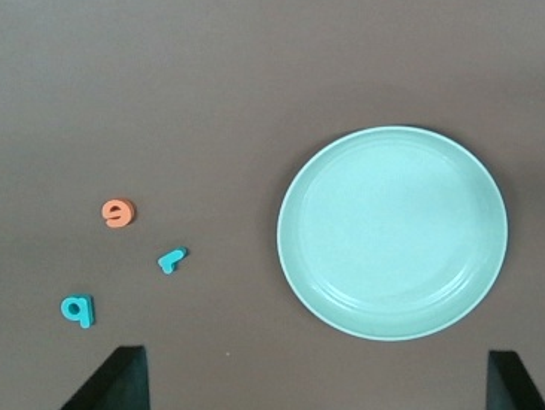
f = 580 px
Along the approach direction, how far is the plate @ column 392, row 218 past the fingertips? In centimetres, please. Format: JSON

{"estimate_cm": 34.8}

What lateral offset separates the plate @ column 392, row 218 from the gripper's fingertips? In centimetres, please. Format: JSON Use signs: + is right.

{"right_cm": 4.2}

